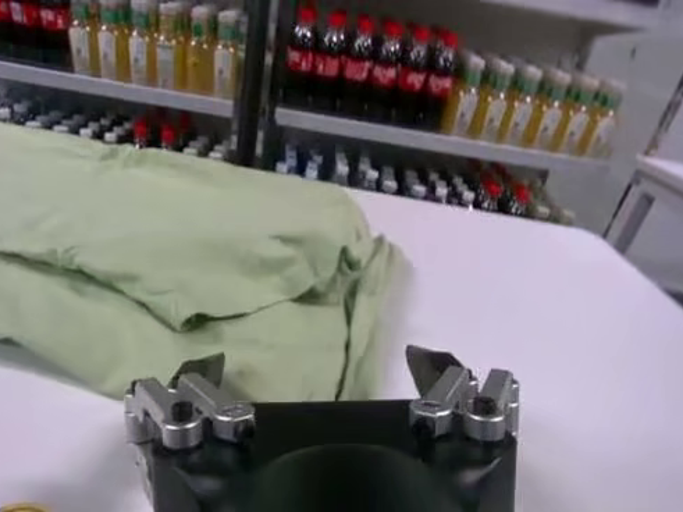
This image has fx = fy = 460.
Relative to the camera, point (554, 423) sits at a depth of 26.7 centimetres.
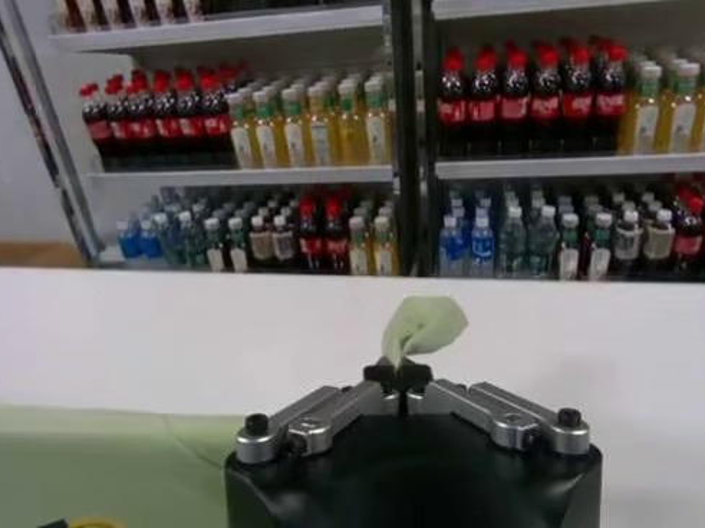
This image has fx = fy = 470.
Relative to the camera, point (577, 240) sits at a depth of 118.9 centimetres.
